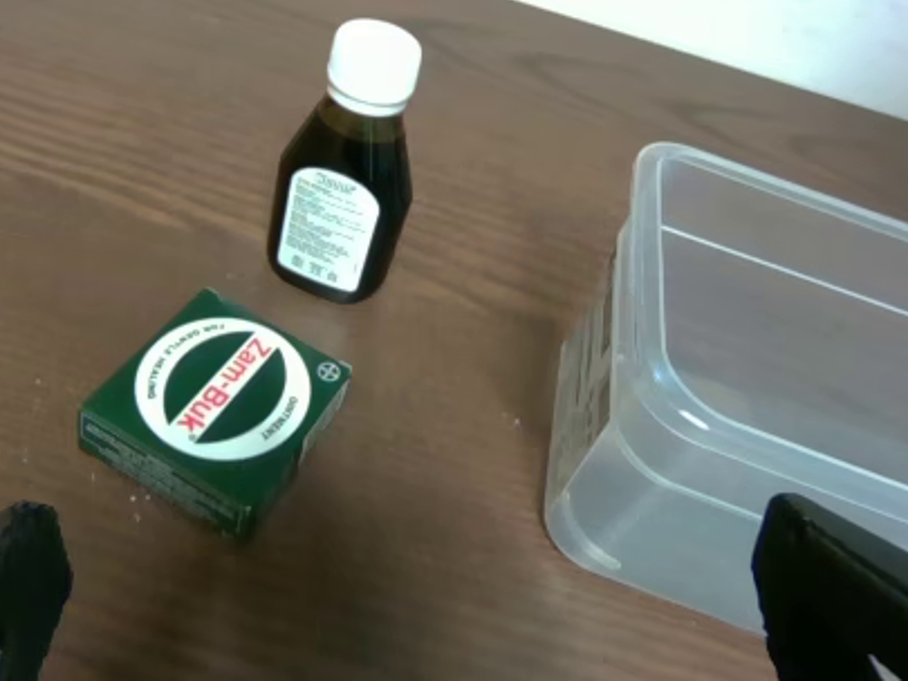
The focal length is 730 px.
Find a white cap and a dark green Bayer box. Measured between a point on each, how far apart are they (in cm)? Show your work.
White cap: at (375, 57), depth ≈ 24.2 cm
Dark green Bayer box: at (205, 420), depth ≈ 22.9 cm
Gap in the image plane ≈ 13.0 cm
Depth gap = 24.2 − 22.9 = 1.3 cm
Distance = √(gap in the image plane² + depth gap²) = √(13.0² + 1.3²) = 13.1 cm
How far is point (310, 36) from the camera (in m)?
0.459
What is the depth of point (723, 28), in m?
0.570
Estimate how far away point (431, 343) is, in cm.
30.6
